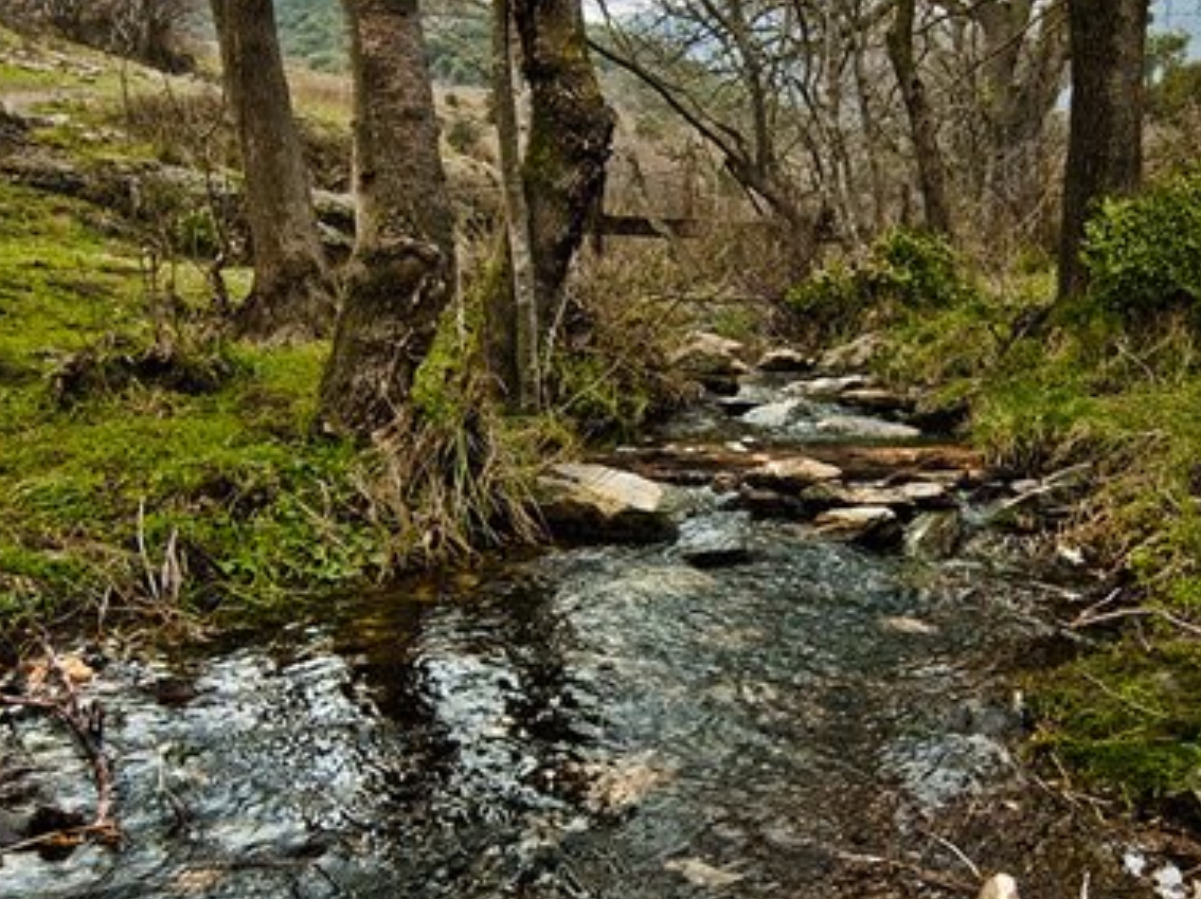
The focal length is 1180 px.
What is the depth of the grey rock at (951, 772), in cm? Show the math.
Opposite edges: (897, 786), (1013, 754)
True size ~ 34.9 cm
Apparent size = sqrt((1013 - 897)**2 + (786 - 754)**2) = 120 px
Depth = focal length * true size / apparent size = 1180 * 34.9 / 120 = 343.2 cm
